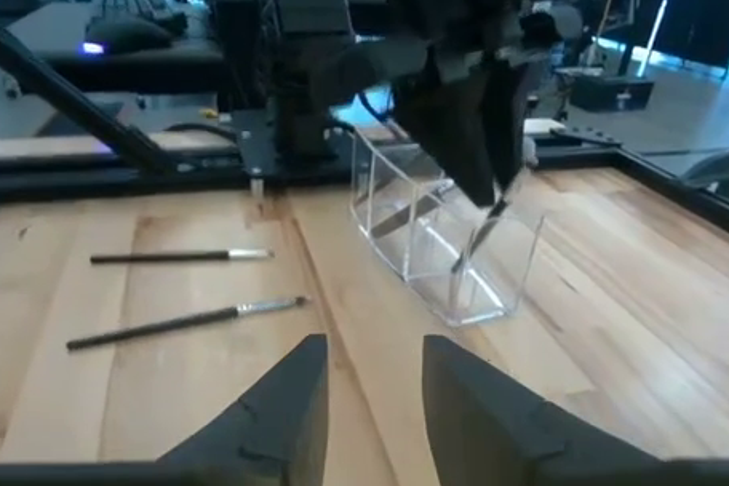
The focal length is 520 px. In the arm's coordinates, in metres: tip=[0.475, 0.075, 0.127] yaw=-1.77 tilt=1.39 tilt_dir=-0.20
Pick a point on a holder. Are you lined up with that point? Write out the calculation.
Holder: at (456, 250)
Spot straight below the gripper: below the image
Gap right in the image ~ 0.095 m
Gap up in the image ~ 0.286 m
Image right, in the arm's axes = (cos(yaw), sin(yaw)) = (cos(-1.77), sin(-1.77)) = (-0.198, -0.980)
Image up, in the arm's axes = (-sin(yaw), cos(yaw)) = (0.980, -0.198)
Move = gap right * image right + gap up * image up = 0.095 * (-0.198, -0.980) + 0.286 * (0.980, -0.198) = (0.261, -0.150) m
New position = tip + move = (0.475, 0.075) + (0.261, -0.150) = (0.736, -0.075) m
Distance to move = sqrt(0.261**2 + (-0.150)**2) = 0.301 m
Lined up (within 0.02 m)? 0.301 >= 0.02, so no
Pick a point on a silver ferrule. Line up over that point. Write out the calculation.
Silver ferrule: at (235, 254)
Spot straight below the gripper: below the image
Gap right in the image ~ -0.080 m
Gap up in the image ~ 0.263 m
Image right, in the arm's axes = (cos(yaw), sin(yaw)) = (cos(-1.77), sin(-1.77)) = (-0.198, -0.980)
Image up, in the arm's axes = (-sin(yaw), cos(yaw)) = (0.980, -0.198)
Move = gap right * image right + gap up * image up = -0.080 * (-0.198, -0.980) + 0.263 * (0.980, -0.198) = (0.274, 0.026) m
New position = tip + move = (0.475, 0.075) + (0.274, 0.026) = (0.749, 0.101) m
Distance to move = sqrt(0.274**2 + 0.026**2) = 0.275 m
Lined up already (within 0.02 m)? 0.275 >= 0.02, so no
